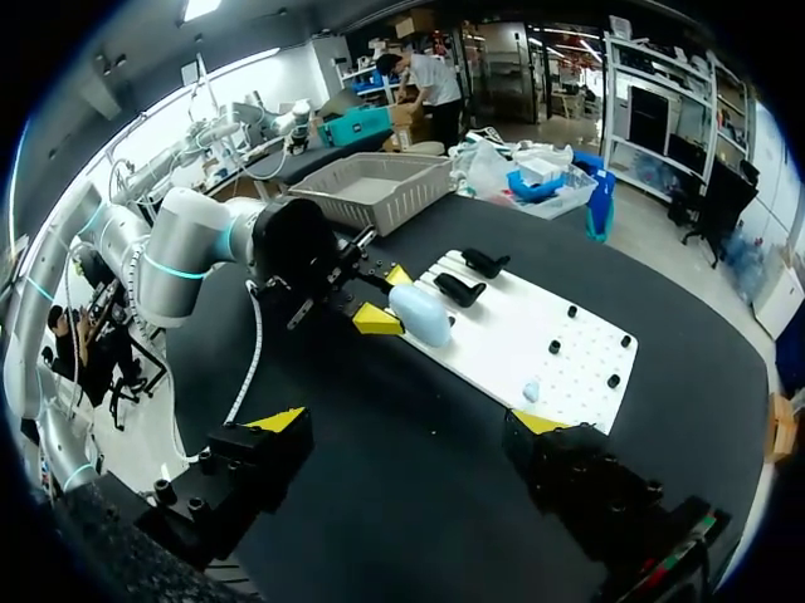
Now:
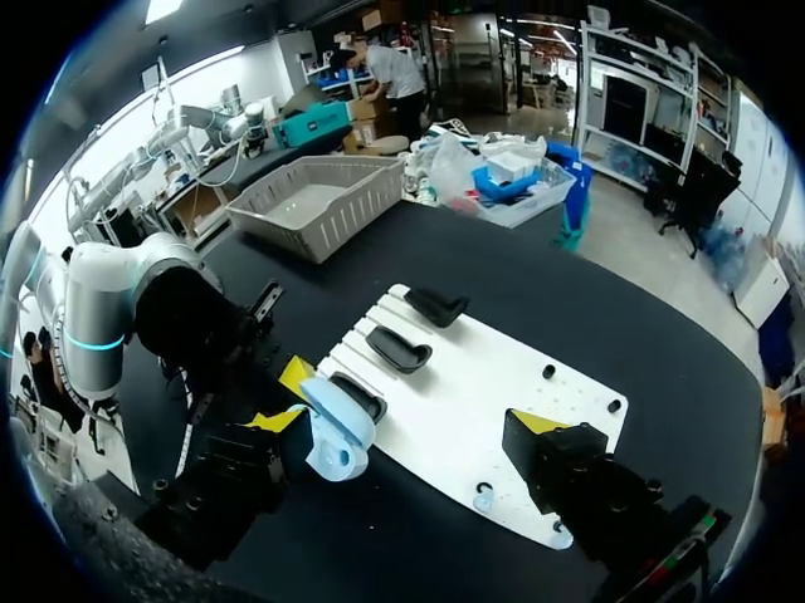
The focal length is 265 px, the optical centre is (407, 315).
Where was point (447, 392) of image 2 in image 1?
[496, 322]
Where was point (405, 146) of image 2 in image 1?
[442, 151]
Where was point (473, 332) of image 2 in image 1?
[514, 284]
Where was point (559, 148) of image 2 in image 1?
[586, 158]
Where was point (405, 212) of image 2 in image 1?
[454, 202]
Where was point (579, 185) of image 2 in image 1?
[602, 191]
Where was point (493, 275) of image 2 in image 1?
[527, 248]
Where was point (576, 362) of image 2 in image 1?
[595, 310]
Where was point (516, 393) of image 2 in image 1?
[547, 327]
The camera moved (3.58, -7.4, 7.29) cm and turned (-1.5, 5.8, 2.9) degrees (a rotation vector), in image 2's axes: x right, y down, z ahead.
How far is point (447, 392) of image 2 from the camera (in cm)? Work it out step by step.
Same point in image 1: (496, 322)
Lens distortion: small
Without the rotation = (496, 322) rotated by (1.5, -5.8, -2.9) degrees = (467, 311)
Shift in y = 311 - 392 = -81 px
Pixels from centre = 311 - 315 = -4 px
Depth = (focal length * move down - pixels from centre * move ahead) / shift = (265 * (-7.4) - (-4) * 7.29) / (-81) = (-1961 - (-29.16)) / (-81) = -1931.84 / (-81) = 23.8 cm
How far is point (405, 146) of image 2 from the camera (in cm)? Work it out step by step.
Same point in image 1: (442, 151)
Lens distortion: too large to triangulate
Depth by eye ≈ 182.4 cm
